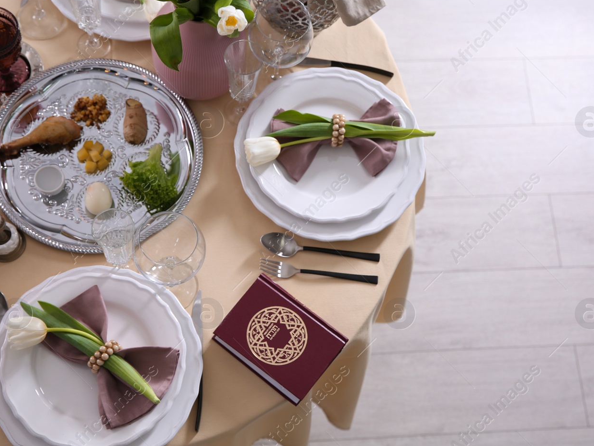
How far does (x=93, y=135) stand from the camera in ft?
4.13

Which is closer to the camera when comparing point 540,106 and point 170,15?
point 170,15

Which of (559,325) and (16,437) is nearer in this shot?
(16,437)

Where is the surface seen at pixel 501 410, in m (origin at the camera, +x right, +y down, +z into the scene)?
(0.80, 0.73, 2.09)

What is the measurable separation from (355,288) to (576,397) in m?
1.47

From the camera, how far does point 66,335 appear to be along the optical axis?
105 centimetres

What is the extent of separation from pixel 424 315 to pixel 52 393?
5.04 ft

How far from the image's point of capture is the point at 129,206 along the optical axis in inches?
47.9

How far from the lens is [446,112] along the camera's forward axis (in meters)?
2.47

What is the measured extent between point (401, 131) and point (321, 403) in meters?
0.79

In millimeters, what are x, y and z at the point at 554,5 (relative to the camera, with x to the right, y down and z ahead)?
(1320, -1113, 2727)

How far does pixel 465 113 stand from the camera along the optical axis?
8.13 ft

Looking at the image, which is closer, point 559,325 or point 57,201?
point 57,201

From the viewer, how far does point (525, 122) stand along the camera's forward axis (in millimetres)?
2494

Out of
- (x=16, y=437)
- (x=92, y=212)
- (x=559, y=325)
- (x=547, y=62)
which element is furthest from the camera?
(x=547, y=62)

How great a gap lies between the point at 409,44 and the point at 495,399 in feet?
5.43

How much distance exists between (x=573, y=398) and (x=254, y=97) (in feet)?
5.79

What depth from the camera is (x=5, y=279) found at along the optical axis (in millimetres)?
1145

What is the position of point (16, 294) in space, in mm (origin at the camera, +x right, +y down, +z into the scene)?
(-587, 149, 1134)

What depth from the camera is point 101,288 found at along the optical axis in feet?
3.64

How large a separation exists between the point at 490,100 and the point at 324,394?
1707mm

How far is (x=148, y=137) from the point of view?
128 cm

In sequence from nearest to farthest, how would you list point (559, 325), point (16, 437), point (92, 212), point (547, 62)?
1. point (16, 437)
2. point (92, 212)
3. point (559, 325)
4. point (547, 62)
